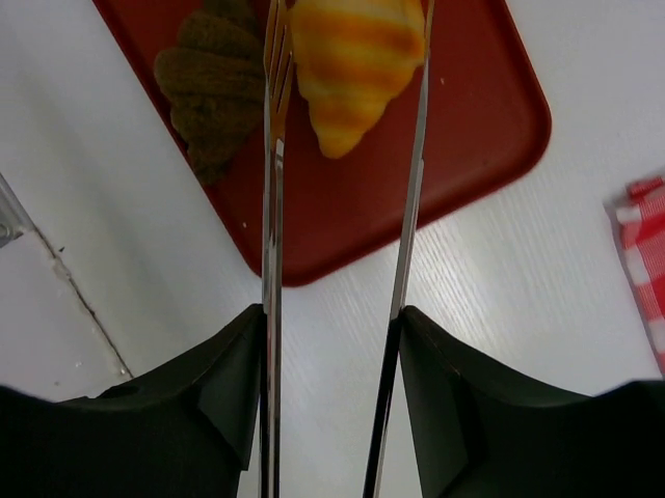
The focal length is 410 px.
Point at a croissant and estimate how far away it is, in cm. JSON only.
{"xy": [358, 49], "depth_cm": 21.6}
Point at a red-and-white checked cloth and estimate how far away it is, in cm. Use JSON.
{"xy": [640, 218], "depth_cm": 26.7}
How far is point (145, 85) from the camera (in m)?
0.27
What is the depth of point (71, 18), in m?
0.27
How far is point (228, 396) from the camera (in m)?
0.09
